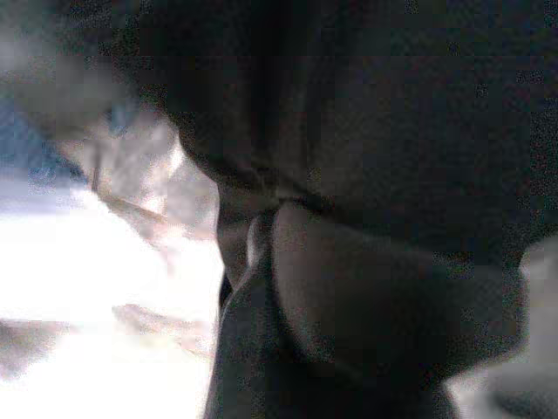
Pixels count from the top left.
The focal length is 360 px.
(1) Work out how far pixel (156,185) is from the camera's viewpoint. [centimetres]
Solution: 105.0 centimeters
(2) Tell me: pixel (371,309) or pixel (99,362), which is nearer the camera?
Solution: pixel (371,309)
(3) How far back from the lens is pixel (408,14) (centimetres)?
Solution: 4.5 centimeters
(4) Camera-to-pixel (149,403) range (centimetres)?
Solution: 85.4 centimeters
(5) How far away does pixel (190,305) sit from the point where this was shot (centimetres)?
Solution: 87.8 centimeters
(6) How far away from the viewer does pixel (163,225) sit (centimetres)?
Solution: 98.9 centimeters
